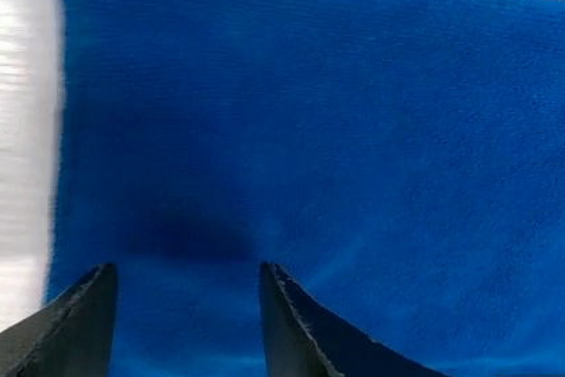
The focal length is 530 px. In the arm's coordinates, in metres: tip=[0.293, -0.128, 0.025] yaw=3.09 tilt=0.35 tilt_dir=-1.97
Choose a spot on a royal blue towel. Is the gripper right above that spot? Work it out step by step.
Royal blue towel: pixel (421, 143)
Spot straight below the gripper: (185, 238)
Error right in the picture ≈ 0.068 m
Error up in the picture ≈ 0.030 m
Picture right, in the arm's axes = (cos(yaw), sin(yaw)) = (cos(3.09), sin(3.09)) = (-0.999, 0.052)
Picture up, in the arm's axes = (-sin(yaw), cos(yaw)) = (-0.052, -0.999)
Move = error right × picture right + error up × picture up = 0.068 × (-0.999, 0.052) + 0.030 × (-0.052, -0.999) = (-0.069, -0.026) m
Goal = tip + move = (0.293, -0.128) + (-0.069, -0.026) = (0.224, -0.154) m
Length of the move = √((-0.069)² + (-0.026)²) = 0.074 m
Lined up (within 0.02 m)? 0.074 ≥ 0.02, so no
